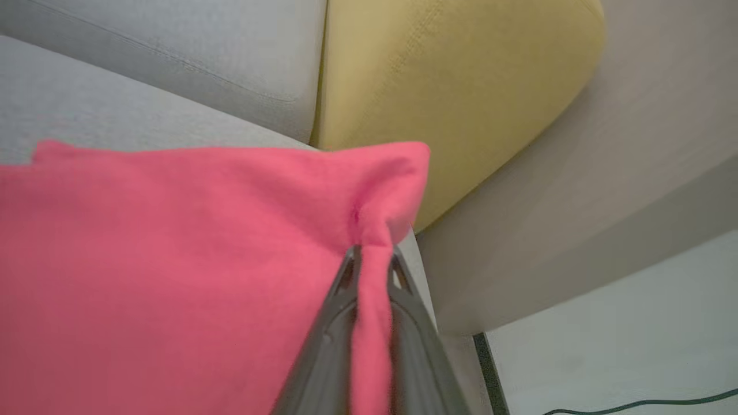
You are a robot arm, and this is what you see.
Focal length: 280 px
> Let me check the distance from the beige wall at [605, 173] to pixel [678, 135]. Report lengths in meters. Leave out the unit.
0.087
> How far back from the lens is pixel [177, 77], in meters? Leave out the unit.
0.369
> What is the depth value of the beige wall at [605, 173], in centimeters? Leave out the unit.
39.6
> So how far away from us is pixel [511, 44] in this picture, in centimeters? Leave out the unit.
35.0
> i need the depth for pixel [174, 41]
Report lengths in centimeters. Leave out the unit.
37.1
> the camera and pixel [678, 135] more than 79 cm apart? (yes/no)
No
